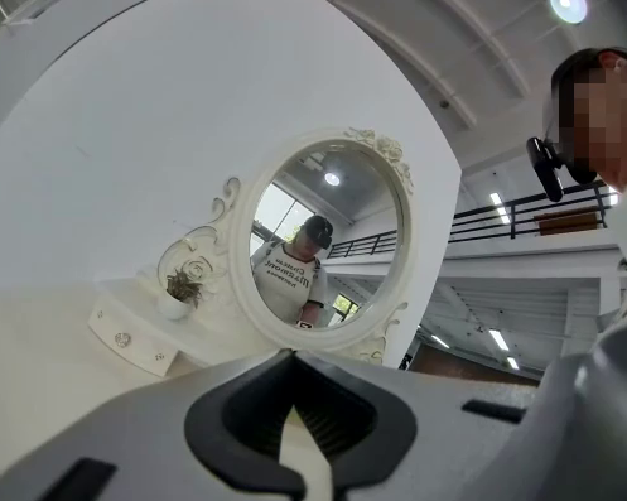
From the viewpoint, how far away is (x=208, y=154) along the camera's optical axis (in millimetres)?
371

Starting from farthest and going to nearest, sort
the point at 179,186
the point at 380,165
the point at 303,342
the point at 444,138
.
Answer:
the point at 444,138 > the point at 380,165 > the point at 303,342 > the point at 179,186

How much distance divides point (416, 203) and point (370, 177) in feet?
0.618

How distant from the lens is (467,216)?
3043 millimetres

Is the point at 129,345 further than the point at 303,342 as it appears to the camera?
No

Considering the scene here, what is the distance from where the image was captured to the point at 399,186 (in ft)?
1.947

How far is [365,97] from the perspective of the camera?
0.575m

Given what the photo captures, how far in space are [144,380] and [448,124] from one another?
573.2 centimetres

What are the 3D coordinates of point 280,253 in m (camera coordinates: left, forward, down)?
(0.081, 0.468, 0.006)

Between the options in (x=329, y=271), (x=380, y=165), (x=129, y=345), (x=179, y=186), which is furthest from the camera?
(x=380, y=165)

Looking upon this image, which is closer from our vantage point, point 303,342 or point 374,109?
point 303,342

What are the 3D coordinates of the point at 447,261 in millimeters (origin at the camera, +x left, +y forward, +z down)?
(-2119, 2731, 161)

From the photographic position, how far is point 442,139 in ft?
2.700

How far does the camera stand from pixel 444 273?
2683 mm

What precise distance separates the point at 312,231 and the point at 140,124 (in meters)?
0.527

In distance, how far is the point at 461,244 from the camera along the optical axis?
2615mm

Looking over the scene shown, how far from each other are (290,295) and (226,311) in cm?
16.0

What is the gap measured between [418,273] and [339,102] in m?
0.613

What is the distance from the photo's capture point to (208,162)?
0.372 m

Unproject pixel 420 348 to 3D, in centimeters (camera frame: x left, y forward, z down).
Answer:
(-359.3, 547.7, 317.8)

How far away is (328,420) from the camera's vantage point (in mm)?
72

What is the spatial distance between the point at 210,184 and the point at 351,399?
0.445 m

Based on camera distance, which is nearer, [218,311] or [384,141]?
[218,311]
